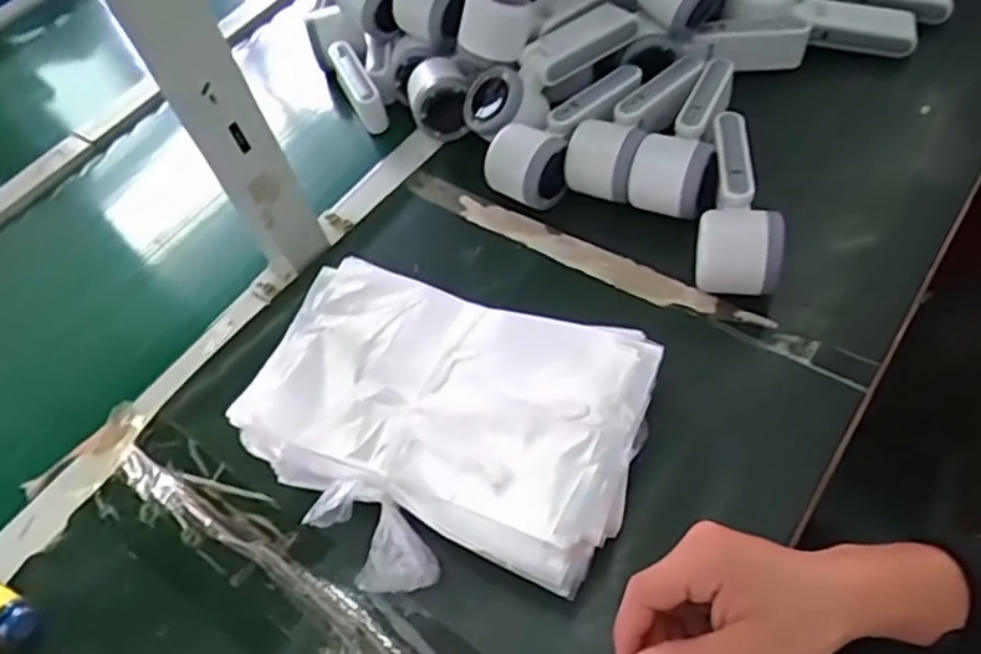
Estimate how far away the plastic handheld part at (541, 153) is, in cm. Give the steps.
Opposite edges: (626, 65), (529, 207)
Real size ≈ 14.4 cm
Size in the image = √((626 - 529)² + (207 - 65)²) = 172 px
Focal length ≈ 740 px
Distance from the camera = focal length · real size / size in the image = 740 · 14.4 / 172 = 62.0 cm
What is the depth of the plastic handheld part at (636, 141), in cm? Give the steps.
Opposite edges: (686, 57), (686, 218)
Real size ≈ 13.4 cm
Size in the image = 218 - 57 = 161 px
Distance from the camera = focal length · real size / size in the image = 740 · 13.4 / 161 = 61.6 cm
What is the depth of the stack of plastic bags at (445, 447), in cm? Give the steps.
Opposite edges: (225, 414), (622, 519)
Real size ≈ 26.1 cm
Size in the image = √((622 - 225)² + (519 - 414)²) = 411 px
Distance from the camera = focal length · real size / size in the image = 740 · 26.1 / 411 = 47.0 cm
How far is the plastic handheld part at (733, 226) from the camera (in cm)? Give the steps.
Opposite edges: (739, 113), (717, 293)
Real size ≈ 13.7 cm
Size in the image = √((739 - 717)² + (293 - 113)²) = 181 px
Distance from the camera = focal length · real size / size in the image = 740 · 13.7 / 181 = 56.0 cm
